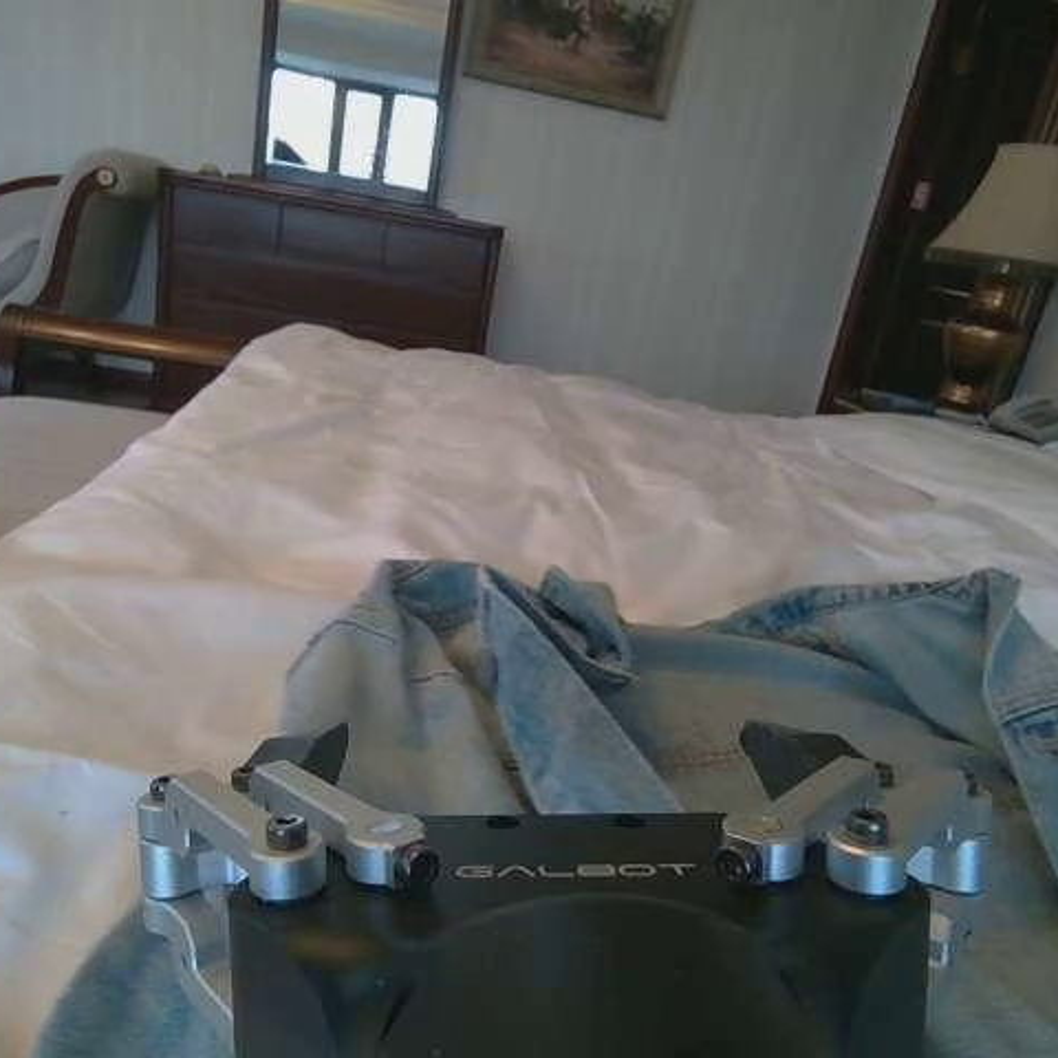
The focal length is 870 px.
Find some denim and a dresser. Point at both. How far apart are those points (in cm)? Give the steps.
Denim: at (609, 726), depth ≈ 32.7 cm
Dresser: at (261, 258), depth ≈ 300.5 cm
Difference in the image plane ≈ 135.4 cm
Depth difference = 300.5 − 32.7 = 267.8 cm
Distance = √(difference in the image plane² + depth difference²) = √(135.4² + 267.8²) = 300.1 cm
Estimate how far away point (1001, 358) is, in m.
2.505
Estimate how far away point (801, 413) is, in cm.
396.2
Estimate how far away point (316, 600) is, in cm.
54.4
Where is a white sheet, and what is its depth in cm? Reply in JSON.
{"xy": [113, 649], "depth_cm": 44.0}
